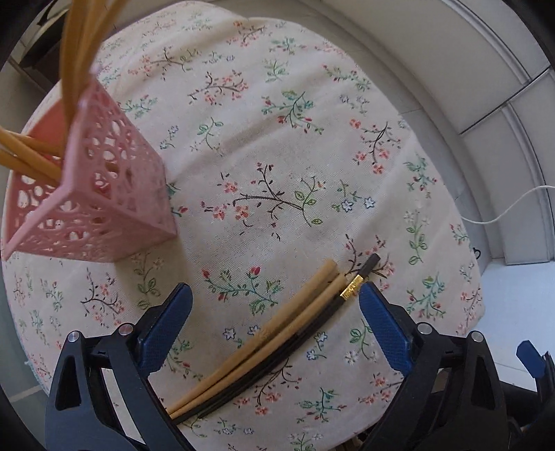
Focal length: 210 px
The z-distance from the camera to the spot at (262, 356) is 0.127 m.
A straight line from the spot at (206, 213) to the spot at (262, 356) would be 0.106 m long.
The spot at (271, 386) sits 0.127 m from the camera.
